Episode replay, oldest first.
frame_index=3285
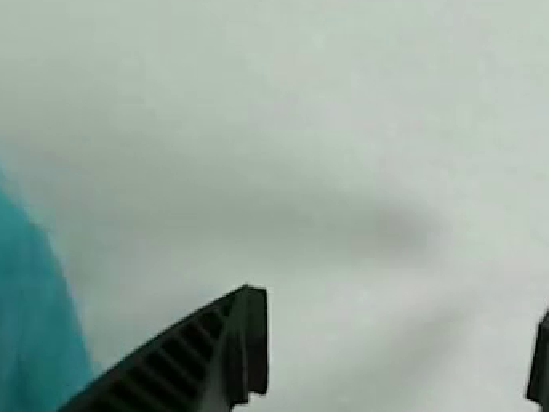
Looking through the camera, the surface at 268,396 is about 15.8 cm away.
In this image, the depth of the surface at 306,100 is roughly 13.1 cm.
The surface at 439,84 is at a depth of 12.9 cm.
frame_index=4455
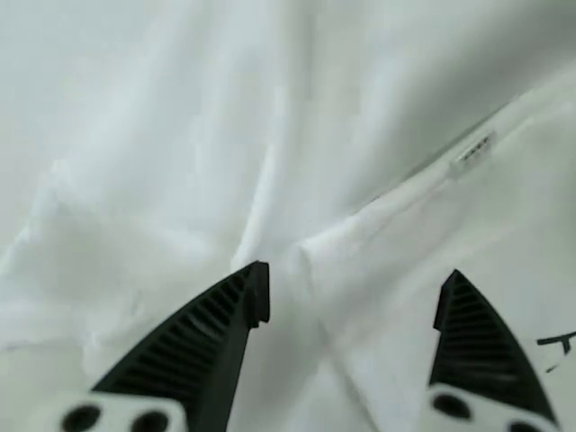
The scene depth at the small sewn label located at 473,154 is 14.4 cm.
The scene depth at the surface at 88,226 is 16.9 cm.
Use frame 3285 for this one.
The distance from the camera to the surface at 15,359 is 11.8 cm.
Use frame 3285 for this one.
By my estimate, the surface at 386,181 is 13.6 cm from the camera.
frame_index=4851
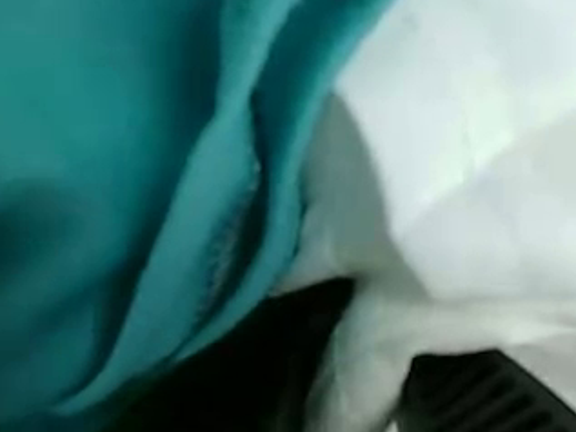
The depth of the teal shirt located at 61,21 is 8.2 cm.
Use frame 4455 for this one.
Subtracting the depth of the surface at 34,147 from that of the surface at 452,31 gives -2.7 cm.
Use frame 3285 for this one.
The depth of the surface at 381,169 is 13.5 cm.
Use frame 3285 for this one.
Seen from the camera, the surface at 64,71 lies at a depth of 13.0 cm.
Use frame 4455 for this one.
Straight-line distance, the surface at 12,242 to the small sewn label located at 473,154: 18.9 cm.
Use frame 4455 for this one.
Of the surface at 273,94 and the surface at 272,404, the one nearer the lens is the surface at 273,94.
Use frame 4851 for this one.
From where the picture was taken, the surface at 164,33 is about 8.6 cm away.
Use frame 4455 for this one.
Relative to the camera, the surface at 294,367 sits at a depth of 18.5 cm.
